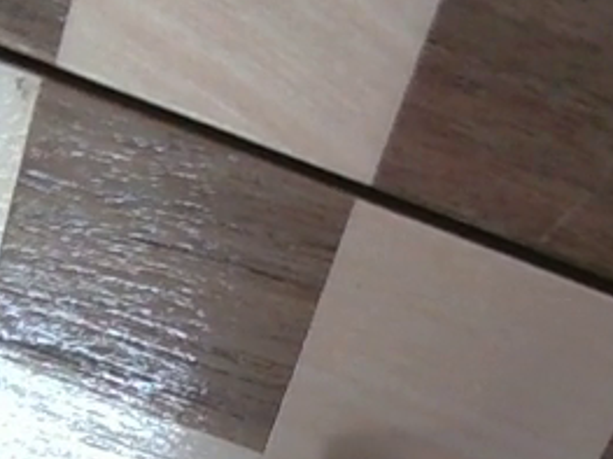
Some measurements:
Operator: How far does the camera sit from the spot at (101, 157) (inches)? Reply in plain English.
Robot: Depth: 3.4 inches.
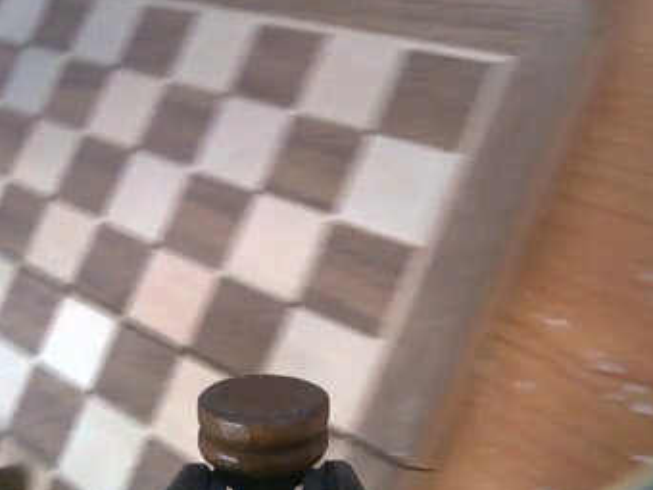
Operator: How far does the camera sit from the spot at (116, 183) (inches)? Reply in plain English.
Robot: Depth: 11.0 inches.
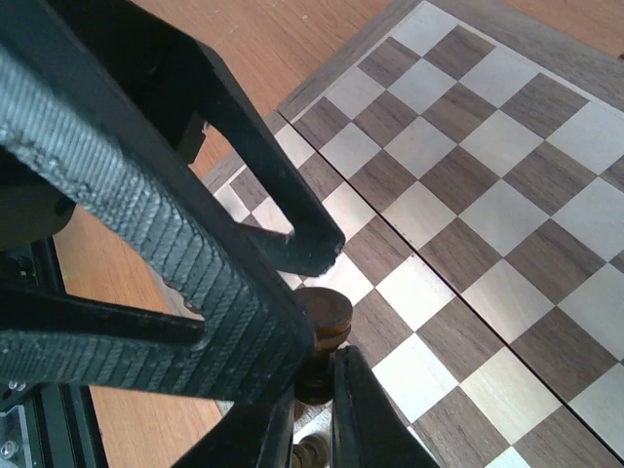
Operator: How far does the camera sit from the spot at (569, 179) (inches)? Reply in plain English.
Robot: Depth: 7.3 inches.
